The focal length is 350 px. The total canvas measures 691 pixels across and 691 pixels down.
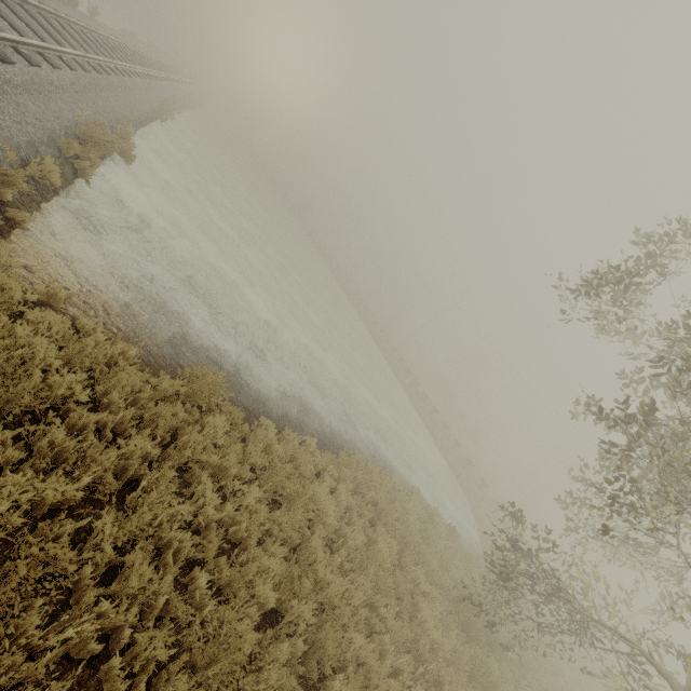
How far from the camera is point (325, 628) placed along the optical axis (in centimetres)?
516

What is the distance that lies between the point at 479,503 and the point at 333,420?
58.2 feet

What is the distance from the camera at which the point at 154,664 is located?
127 inches

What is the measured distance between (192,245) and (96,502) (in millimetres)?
10401

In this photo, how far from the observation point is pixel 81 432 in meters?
4.25

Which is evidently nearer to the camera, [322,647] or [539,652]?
[322,647]

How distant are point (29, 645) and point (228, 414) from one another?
3.94 meters

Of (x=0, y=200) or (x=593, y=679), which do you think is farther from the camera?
(x=593, y=679)

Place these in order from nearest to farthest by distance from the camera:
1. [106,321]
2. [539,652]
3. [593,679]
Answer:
1. [106,321]
2. [539,652]
3. [593,679]

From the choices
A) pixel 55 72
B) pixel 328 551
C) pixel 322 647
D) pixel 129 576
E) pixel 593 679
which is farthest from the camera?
pixel 593 679

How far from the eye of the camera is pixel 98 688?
299 cm

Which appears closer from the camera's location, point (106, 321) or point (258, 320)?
point (106, 321)

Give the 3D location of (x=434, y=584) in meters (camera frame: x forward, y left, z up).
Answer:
(9.11, -2.35, -6.31)

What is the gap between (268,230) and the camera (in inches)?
1198

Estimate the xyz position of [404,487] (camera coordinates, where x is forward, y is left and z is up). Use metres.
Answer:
(13.16, -2.24, -5.41)

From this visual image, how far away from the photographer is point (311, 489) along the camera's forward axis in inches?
253

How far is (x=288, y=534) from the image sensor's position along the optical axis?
570 cm

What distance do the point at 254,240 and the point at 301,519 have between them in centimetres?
2032

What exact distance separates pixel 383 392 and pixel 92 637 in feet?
74.4

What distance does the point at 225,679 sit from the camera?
3.48 meters

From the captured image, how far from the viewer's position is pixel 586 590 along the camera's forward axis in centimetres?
926

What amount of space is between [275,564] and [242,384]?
4321 mm
